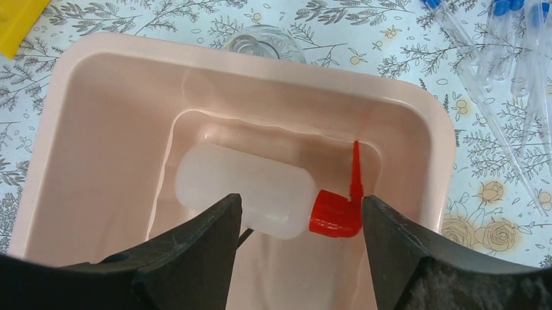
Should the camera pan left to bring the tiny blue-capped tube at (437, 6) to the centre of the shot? no
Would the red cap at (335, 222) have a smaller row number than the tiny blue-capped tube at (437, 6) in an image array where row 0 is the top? no
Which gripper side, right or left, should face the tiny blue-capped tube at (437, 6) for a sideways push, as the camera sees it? right
